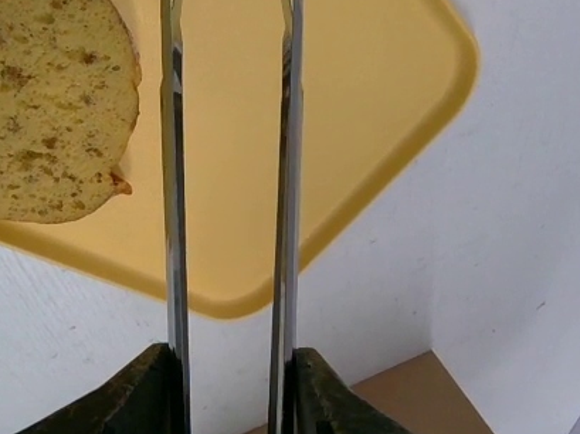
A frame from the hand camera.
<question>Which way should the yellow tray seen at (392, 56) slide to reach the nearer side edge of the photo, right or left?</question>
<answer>Right</answer>
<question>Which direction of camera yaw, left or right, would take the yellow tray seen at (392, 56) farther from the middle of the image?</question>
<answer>Left</answer>
